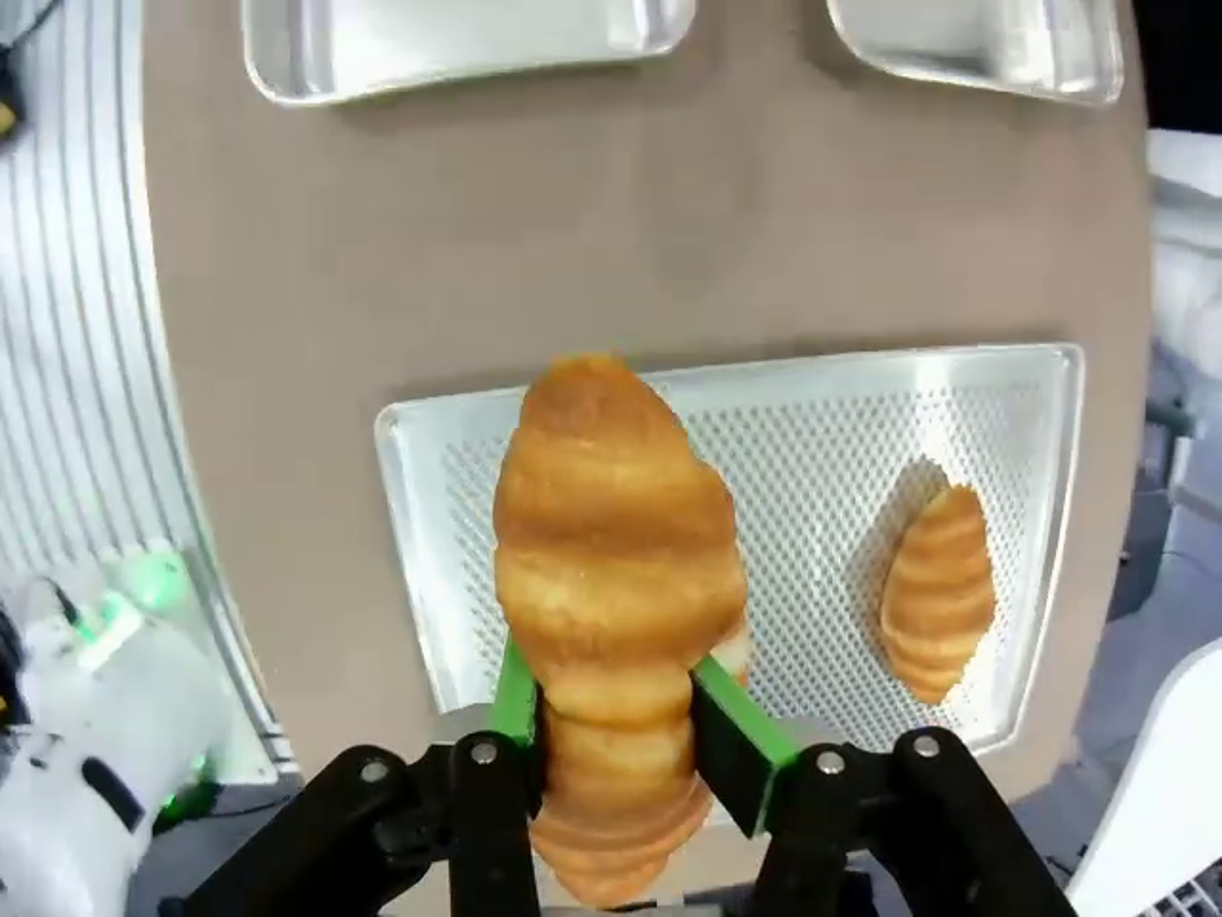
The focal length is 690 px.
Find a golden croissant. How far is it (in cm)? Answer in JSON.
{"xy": [621, 581], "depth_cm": 11.1}
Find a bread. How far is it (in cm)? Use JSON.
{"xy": [940, 602], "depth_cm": 35.5}
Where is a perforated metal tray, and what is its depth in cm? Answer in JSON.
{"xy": [829, 447], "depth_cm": 36.1}
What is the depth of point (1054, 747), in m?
0.481
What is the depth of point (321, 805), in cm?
8.7
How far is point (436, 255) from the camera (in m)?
0.307
